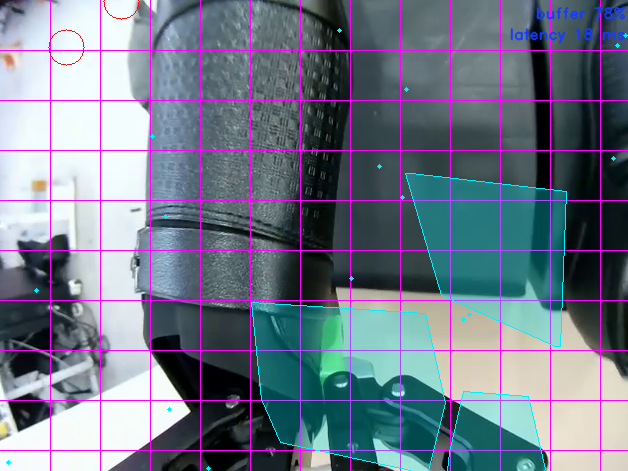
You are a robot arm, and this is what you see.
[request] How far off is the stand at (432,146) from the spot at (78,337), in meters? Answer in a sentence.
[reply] The distance separating the spot at (78,337) and the stand at (432,146) is roughly 2.62 meters.
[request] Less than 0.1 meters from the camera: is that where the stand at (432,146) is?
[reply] No
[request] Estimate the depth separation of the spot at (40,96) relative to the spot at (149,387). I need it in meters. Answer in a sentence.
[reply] Subtracting the depth of the spot at (149,387) from that of the spot at (40,96) gives 0.66 meters.
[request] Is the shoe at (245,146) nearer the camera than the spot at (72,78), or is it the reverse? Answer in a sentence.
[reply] Of the two, the shoe at (245,146) and the spot at (72,78), the one nearest the camera is the shoe at (245,146).
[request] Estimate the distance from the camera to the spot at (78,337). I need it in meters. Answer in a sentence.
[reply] The spot at (78,337) lies at roughly 2.05 meters from the camera.
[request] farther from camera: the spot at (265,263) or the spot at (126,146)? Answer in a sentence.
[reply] Given the spot at (265,263) and the spot at (126,146), the farther one from the lens is the spot at (126,146).
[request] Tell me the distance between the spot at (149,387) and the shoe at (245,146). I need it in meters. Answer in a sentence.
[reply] From the spot at (149,387) to the shoe at (245,146) it is 1.67 meters.
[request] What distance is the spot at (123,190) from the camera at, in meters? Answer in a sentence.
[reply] In camera coordinates, the spot at (123,190) has a depth of 1.73 meters.
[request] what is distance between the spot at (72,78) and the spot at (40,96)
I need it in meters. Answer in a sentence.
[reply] The vector from the spot at (72,78) to the spot at (40,96) has a length of 0.53 meters.
